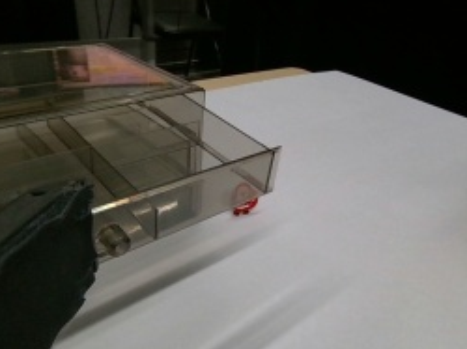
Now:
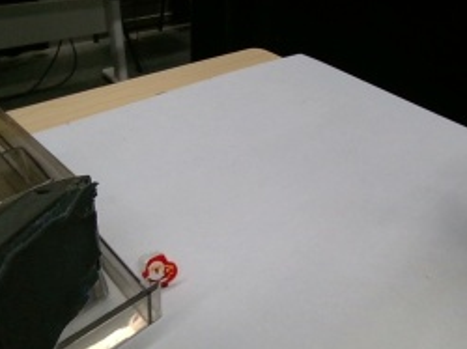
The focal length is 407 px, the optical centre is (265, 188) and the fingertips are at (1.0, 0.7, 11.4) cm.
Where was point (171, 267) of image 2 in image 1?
[252, 199]
